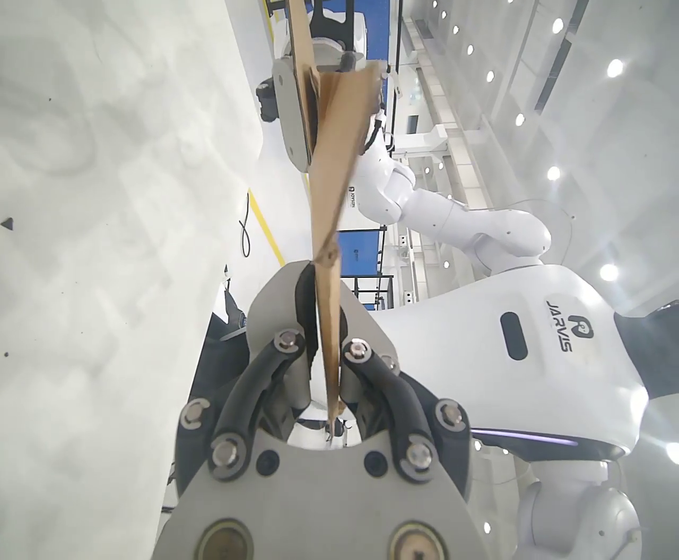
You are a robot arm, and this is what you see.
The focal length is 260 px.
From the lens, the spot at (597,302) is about 13 inches away.
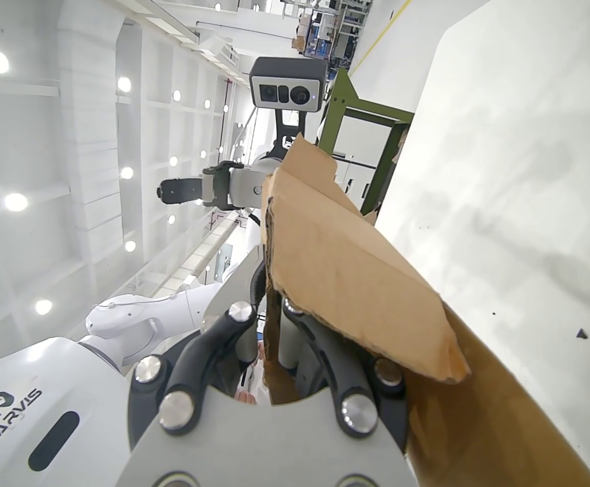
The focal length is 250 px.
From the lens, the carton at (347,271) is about 3 inches away.
